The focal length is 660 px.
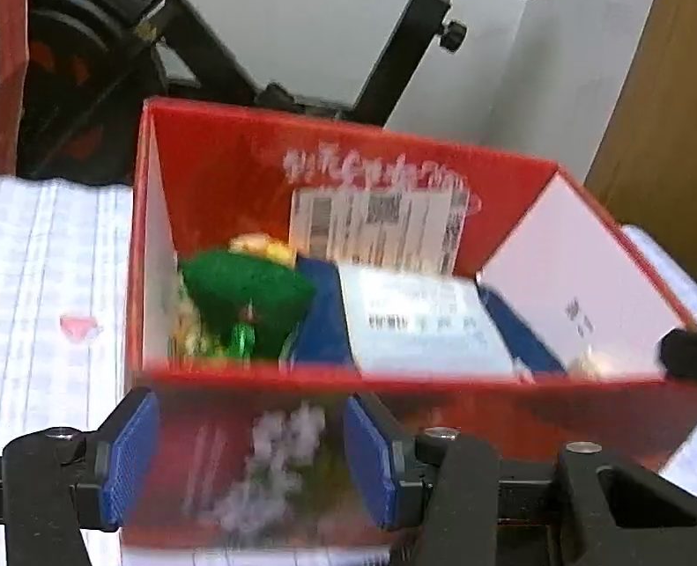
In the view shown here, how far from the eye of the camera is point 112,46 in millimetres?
990

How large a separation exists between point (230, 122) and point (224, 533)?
0.24 metres

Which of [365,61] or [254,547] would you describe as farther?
[365,61]

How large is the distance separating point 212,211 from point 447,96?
1.06m

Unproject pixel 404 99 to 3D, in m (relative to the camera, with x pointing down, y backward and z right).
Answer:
(-0.394, -1.381, 0.128)

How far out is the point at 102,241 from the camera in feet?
1.54

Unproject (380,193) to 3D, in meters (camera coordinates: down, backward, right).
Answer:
(-0.062, -0.454, 0.022)

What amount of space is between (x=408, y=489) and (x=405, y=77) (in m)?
1.03

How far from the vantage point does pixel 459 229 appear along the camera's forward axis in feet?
1.60

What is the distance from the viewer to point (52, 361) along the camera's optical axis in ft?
1.19

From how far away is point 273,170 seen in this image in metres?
0.42

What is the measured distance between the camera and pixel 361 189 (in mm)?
448

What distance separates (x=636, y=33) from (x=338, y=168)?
64.3 centimetres

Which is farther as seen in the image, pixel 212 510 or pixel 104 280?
pixel 104 280

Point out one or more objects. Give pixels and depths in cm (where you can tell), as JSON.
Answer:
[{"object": "red box", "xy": [404, 268]}, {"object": "exercise bike", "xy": [193, 19], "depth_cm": 100.6}]

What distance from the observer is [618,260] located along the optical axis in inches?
16.05

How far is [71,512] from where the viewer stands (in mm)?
74

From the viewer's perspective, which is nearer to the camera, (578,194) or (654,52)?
(578,194)
